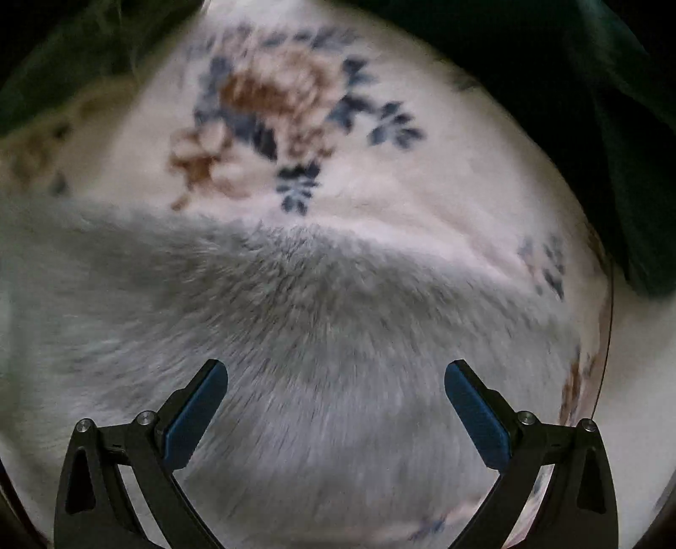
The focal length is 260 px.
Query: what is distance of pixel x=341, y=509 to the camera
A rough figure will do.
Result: 13 centimetres.
